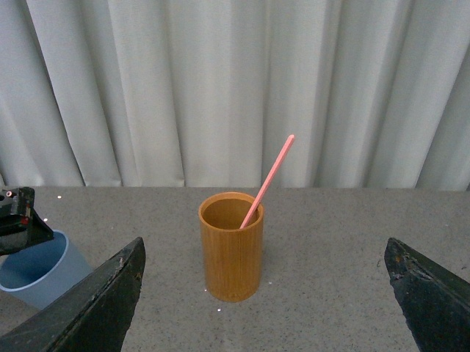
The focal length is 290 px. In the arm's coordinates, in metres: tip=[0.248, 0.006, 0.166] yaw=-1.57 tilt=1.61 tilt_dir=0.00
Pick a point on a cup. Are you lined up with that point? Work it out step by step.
Cup: at (232, 249)
Where the gripper would land if lowered vertically: below the image
Gap right in the image ≈ -0.017 m
Gap up in the image ≈ 0.191 m
Image right, in the arm's axes = (cos(yaw), sin(yaw)) = (cos(-1.57), sin(-1.57)) = (0.001, -1.000)
Image up, in the arm's axes = (-sin(yaw), cos(yaw)) = (1.000, 0.001)
Move = gap right · image right + gap up · image up = -0.017 · (0.001, -1.000) + 0.191 · (1.000, 0.001) = (0.191, 0.017) m
Target = tip + move = (0.248, 0.006) + (0.191, 0.017) = (0.439, 0.023) m
Distance to move = √(0.191² + 0.017²) = 0.192 m
Lined up (within 0.02 m)? 0.192 ≥ 0.02, so no
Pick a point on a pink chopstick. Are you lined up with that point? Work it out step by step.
Pink chopstick: at (281, 157)
Where the gripper would land if lowered vertically: below the image
Gap right in the image ≈ 0.046 m
Gap up in the image ≈ 0.253 m
Image right, in the arm's axes = (cos(yaw), sin(yaw)) = (cos(-1.57), sin(-1.57)) = (0.001, -1.000)
Image up, in the arm's axes = (-sin(yaw), cos(yaw)) = (1.000, 0.001)
Move = gap right · image right + gap up · image up = 0.046 · (0.001, -1.000) + 0.253 · (1.000, 0.001) = (0.253, -0.046) m
Target = tip + move = (0.248, 0.006) + (0.253, -0.046) = (0.501, -0.040) m
Distance to move = √(0.253² + (-0.046)²) = 0.257 m
Lined up (within 0.02 m)? 0.257 ≥ 0.02, so no
